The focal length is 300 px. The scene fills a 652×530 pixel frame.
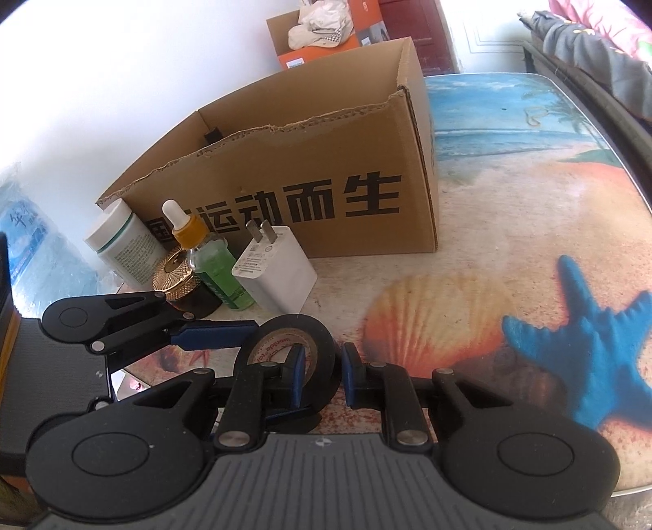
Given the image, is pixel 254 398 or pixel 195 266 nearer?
pixel 254 398

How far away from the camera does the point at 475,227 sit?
0.630 ft

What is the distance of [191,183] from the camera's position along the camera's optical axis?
19.0cm

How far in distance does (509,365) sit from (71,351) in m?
0.22

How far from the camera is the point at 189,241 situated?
0.18 m

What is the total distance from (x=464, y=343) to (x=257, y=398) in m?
0.12

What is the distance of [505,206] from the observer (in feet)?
0.63

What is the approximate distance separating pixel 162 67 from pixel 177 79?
7.8cm

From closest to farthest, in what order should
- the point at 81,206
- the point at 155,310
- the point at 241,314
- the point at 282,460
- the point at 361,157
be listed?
the point at 282,460, the point at 361,157, the point at 155,310, the point at 241,314, the point at 81,206

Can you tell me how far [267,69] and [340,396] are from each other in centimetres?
153.6

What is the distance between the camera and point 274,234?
181 millimetres

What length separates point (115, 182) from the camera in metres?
0.26

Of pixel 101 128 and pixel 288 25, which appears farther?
pixel 288 25

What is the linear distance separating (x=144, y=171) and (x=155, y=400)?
319 millimetres

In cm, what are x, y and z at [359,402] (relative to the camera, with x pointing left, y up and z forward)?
(-1.2, -4.0, 9.3)

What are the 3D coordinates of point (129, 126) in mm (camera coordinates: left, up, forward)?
(606, 475, 723)

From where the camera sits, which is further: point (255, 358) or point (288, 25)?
point (288, 25)

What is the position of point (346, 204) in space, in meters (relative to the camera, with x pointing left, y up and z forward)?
(-0.014, 0.043, 0.175)

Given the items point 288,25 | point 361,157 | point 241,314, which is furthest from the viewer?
point 288,25

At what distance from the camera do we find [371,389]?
91 mm

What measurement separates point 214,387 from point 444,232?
0.18m

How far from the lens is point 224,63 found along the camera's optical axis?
99.2cm

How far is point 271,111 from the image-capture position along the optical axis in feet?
1.12
